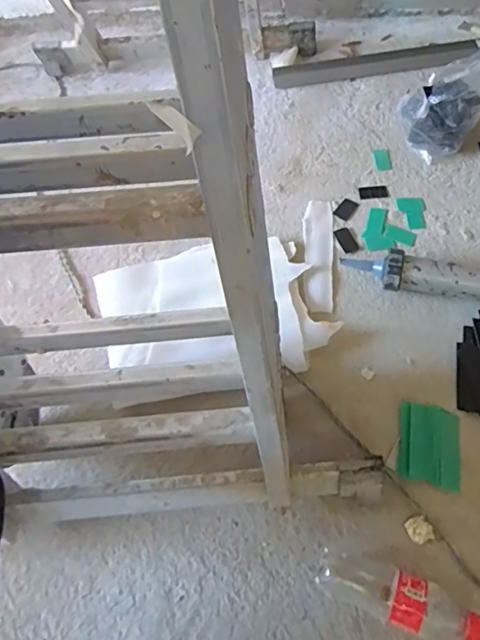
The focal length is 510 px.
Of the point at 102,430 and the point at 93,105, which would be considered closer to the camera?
the point at 93,105

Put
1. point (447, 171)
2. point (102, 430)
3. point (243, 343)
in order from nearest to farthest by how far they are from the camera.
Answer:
point (243, 343) < point (102, 430) < point (447, 171)

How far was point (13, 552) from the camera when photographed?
29.35 inches

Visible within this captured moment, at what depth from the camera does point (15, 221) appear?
0.33 meters

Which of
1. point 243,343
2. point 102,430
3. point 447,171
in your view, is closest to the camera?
point 243,343

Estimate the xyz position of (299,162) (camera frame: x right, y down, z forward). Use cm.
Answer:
(11.9, -31.2, 96.1)

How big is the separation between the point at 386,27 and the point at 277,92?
33.1 centimetres

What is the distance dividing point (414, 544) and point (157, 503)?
0.33 metres

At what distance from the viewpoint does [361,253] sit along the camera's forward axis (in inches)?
33.63

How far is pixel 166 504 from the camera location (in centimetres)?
71.1

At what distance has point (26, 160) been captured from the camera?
380 millimetres

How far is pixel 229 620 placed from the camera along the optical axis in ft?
2.24

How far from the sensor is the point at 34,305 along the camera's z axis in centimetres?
91.5

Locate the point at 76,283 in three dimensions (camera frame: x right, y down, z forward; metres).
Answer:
(-0.269, -0.071, 0.907)

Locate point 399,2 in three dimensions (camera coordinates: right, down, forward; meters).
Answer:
(0.373, -0.749, 1.071)

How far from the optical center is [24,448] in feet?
1.89

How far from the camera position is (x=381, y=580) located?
663 mm

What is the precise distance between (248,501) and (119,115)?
1.688 ft

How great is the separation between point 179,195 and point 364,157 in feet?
2.36

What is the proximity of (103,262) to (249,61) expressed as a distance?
0.55 m

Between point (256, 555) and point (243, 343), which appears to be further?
point (256, 555)

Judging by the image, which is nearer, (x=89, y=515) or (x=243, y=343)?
(x=243, y=343)

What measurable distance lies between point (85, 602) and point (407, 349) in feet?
1.75
